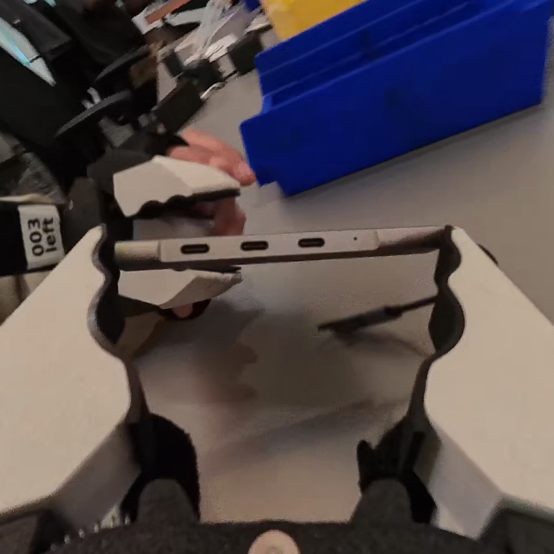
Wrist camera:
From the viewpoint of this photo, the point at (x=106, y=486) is 6.9cm away.
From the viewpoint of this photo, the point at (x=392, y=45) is 52.4cm away.
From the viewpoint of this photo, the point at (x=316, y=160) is 43.5cm away.
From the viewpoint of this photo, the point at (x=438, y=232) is 13.0cm away.
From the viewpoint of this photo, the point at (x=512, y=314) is 9.2cm away.
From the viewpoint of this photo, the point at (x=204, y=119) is 83.7cm away.
